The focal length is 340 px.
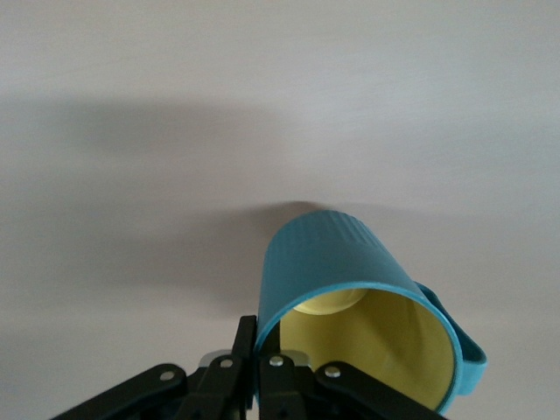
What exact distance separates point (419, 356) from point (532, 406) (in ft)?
0.80

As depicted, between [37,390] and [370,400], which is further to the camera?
[37,390]

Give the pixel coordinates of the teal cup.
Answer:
[349, 288]

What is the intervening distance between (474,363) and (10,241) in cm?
28.6

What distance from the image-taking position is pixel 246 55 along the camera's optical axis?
8.16 inches

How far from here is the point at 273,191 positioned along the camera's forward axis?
0.23 metres

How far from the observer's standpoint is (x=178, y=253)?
0.24 meters

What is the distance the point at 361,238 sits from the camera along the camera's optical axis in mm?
189

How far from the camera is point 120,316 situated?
0.25 m

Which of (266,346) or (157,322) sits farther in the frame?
(157,322)

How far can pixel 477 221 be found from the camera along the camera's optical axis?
252mm

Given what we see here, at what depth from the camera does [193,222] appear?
9.21 inches

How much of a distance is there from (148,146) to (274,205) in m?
0.09

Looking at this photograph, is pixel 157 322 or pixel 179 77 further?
pixel 157 322

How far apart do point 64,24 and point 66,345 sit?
0.22 m

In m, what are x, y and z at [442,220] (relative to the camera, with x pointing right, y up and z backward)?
(0.118, -0.006, -0.249)

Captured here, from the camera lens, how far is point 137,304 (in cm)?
24.8

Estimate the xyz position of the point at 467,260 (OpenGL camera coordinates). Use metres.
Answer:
(0.143, -0.038, -0.260)
